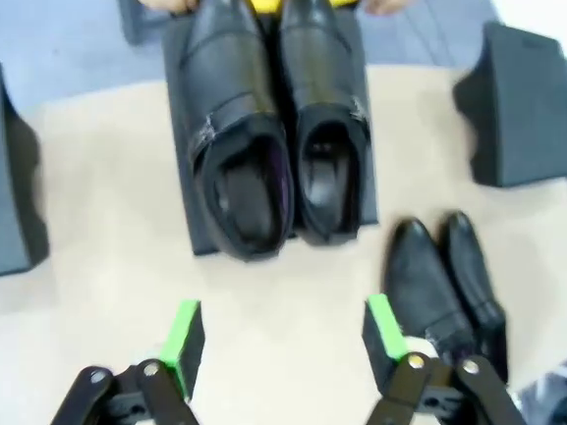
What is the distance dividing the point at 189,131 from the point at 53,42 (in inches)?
55.32

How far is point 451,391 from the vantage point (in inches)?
3.65

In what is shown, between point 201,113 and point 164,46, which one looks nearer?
point 201,113

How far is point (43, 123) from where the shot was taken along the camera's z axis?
39.3 cm

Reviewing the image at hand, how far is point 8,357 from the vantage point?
0.354 m

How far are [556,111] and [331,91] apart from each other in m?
0.452

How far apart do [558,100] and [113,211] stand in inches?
27.38

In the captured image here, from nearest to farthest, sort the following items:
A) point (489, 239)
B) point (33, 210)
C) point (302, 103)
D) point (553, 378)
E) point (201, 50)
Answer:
point (302, 103) → point (201, 50) → point (33, 210) → point (489, 239) → point (553, 378)

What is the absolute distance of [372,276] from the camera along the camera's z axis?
0.459 m

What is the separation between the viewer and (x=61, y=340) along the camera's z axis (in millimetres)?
375

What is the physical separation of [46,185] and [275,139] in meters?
0.325

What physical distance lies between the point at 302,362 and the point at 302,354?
0.43 inches

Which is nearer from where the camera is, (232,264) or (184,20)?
(184,20)

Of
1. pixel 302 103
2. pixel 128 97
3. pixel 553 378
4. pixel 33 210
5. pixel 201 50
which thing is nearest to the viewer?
pixel 302 103

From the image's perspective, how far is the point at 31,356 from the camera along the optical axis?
363 millimetres

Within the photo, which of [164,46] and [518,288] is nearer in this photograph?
[164,46]

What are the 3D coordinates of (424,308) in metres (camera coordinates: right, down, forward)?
(0.176, 0.121, 0.413)

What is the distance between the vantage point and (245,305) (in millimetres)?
425

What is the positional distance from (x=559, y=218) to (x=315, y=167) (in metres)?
0.561

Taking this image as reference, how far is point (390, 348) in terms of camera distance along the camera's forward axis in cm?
11.5

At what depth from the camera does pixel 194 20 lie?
1.003 ft

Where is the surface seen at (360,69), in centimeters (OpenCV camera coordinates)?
(8.4, -15.7, 36.3)

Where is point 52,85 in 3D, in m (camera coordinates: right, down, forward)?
(-0.930, -0.511, 1.162)
